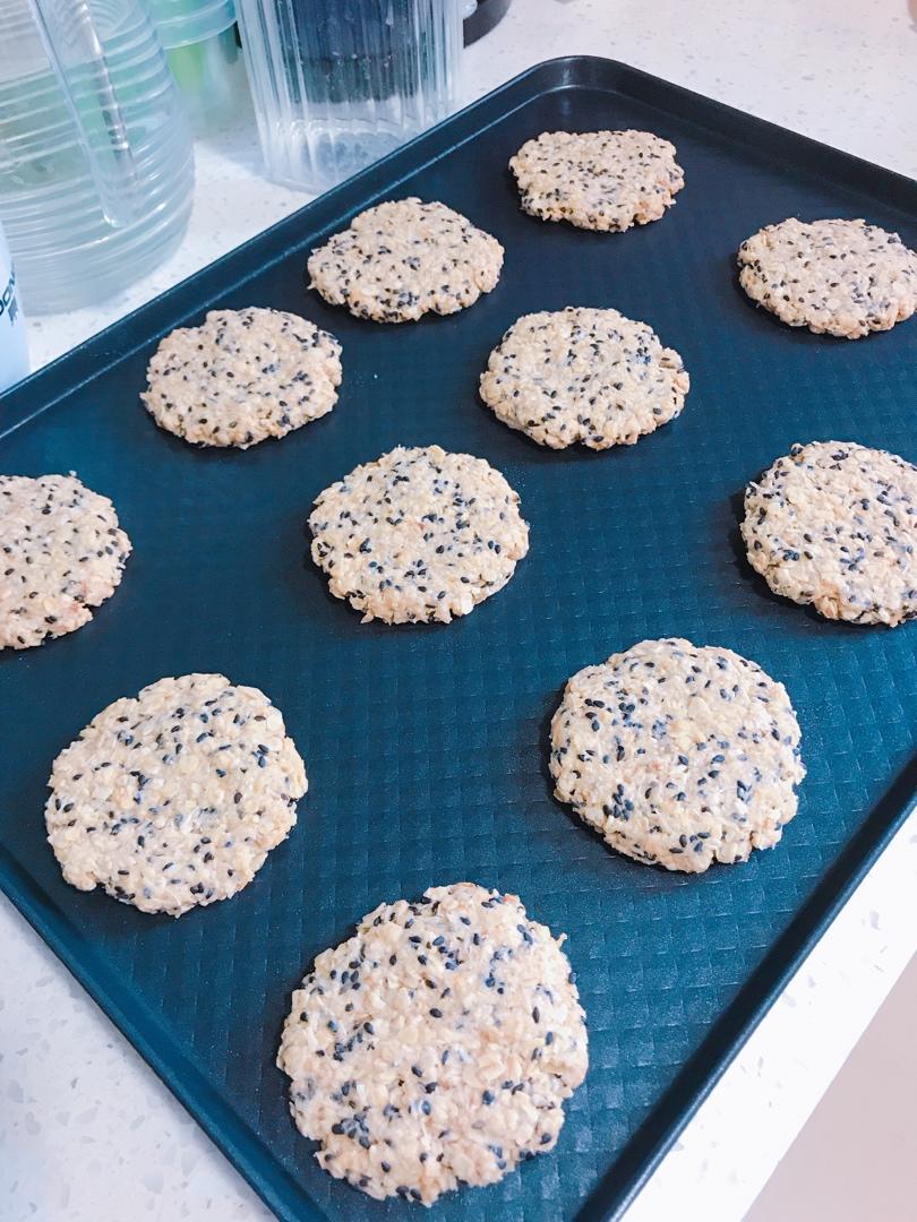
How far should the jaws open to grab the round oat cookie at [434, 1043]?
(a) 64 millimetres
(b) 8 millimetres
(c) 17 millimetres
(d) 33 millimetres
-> (a)
